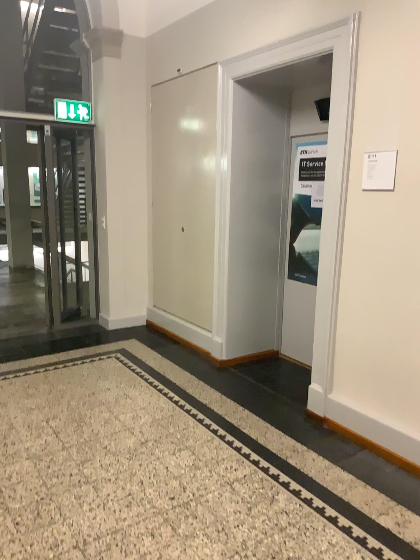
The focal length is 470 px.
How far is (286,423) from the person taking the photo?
3095 mm

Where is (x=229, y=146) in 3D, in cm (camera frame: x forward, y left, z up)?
(376, -16, 107)

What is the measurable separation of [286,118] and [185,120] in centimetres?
93

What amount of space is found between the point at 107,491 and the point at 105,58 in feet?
12.8

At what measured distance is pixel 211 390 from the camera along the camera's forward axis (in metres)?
3.59

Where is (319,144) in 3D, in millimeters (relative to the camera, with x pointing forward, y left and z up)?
(3779, -887, 1092)

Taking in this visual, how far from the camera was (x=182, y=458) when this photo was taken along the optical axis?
2686 millimetres

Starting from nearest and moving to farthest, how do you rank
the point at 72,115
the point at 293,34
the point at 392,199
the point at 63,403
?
1. the point at 392,199
2. the point at 293,34
3. the point at 63,403
4. the point at 72,115

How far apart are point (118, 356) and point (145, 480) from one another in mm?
1889

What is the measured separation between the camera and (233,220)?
12.7ft

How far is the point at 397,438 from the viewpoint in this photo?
8.73 ft

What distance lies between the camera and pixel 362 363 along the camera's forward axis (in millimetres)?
2873

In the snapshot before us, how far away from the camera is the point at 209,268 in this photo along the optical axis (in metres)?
4.09

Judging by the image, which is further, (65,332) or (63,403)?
(65,332)

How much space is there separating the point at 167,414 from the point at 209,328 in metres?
1.14

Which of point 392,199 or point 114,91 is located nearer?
point 392,199

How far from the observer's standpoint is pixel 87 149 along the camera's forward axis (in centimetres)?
491

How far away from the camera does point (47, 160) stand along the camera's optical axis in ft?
15.5

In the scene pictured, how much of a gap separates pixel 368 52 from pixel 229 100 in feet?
4.32

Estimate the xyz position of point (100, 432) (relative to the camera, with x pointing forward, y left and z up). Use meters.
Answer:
(2.93, 0.68, -0.95)

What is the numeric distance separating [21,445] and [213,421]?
46.7 inches

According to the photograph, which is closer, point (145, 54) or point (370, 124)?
point (370, 124)

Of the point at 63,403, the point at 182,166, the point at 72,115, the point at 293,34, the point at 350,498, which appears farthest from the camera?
the point at 72,115
